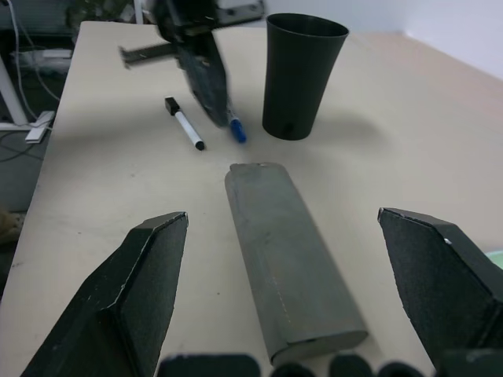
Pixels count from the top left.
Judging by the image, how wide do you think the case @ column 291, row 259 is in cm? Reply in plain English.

Somewhere near 5.2 cm.

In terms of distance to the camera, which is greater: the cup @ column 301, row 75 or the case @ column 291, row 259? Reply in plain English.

I think the cup.

